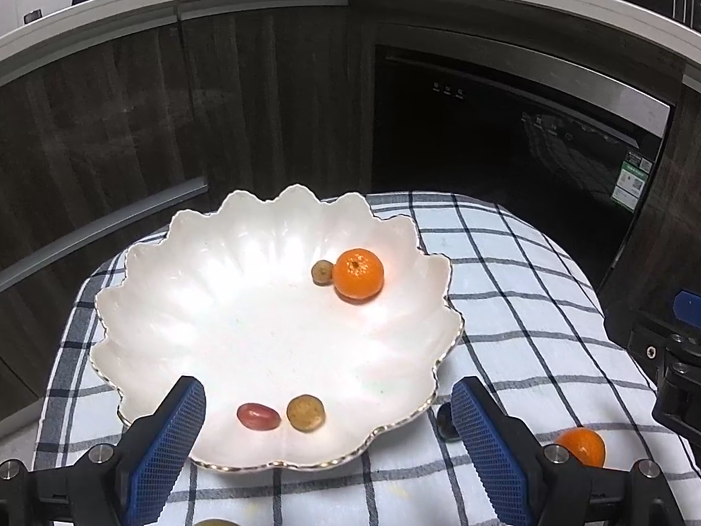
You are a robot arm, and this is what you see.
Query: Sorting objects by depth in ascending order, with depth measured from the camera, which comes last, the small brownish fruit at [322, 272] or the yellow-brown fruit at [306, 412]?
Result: The small brownish fruit
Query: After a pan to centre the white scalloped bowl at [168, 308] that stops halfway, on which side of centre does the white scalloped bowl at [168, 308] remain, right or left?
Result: Left
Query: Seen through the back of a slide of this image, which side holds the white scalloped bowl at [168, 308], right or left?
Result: Right
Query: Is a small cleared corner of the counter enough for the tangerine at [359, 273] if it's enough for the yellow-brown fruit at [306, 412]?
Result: No
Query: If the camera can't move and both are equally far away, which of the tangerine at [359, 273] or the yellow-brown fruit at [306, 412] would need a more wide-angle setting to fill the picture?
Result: The tangerine
